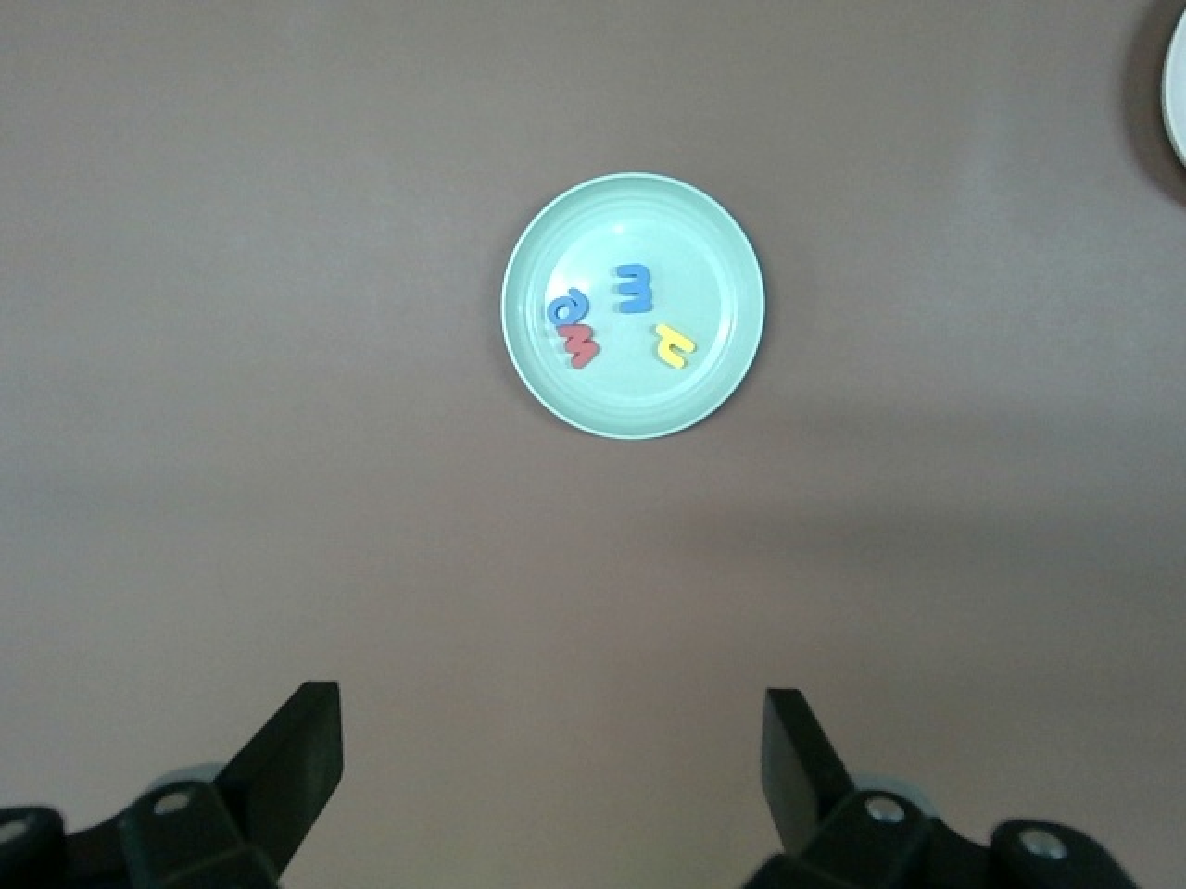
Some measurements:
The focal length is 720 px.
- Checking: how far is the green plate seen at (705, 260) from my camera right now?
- ~55.7 centimetres.
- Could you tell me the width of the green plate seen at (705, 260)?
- ~20.0 centimetres.
